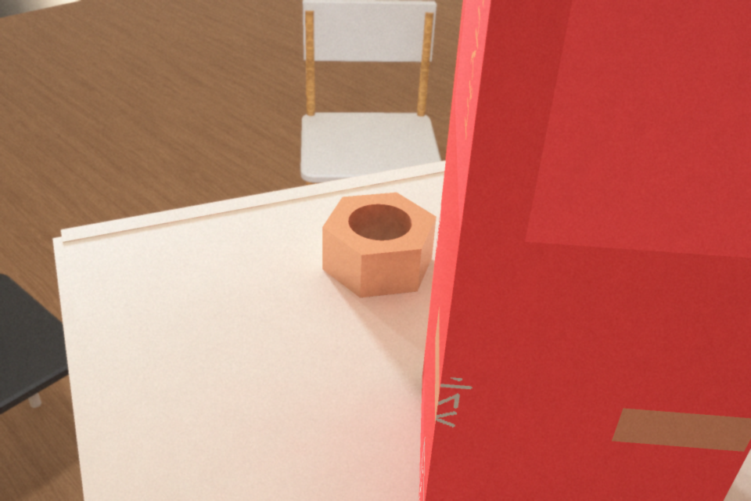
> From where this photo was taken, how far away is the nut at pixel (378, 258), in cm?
27.2 centimetres
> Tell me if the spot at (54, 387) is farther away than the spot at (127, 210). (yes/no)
no
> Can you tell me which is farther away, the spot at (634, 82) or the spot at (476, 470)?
the spot at (476, 470)
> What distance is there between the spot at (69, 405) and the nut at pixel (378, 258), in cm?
207.7 centimetres
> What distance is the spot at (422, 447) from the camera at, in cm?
21.6 centimetres
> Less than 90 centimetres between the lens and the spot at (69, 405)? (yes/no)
no
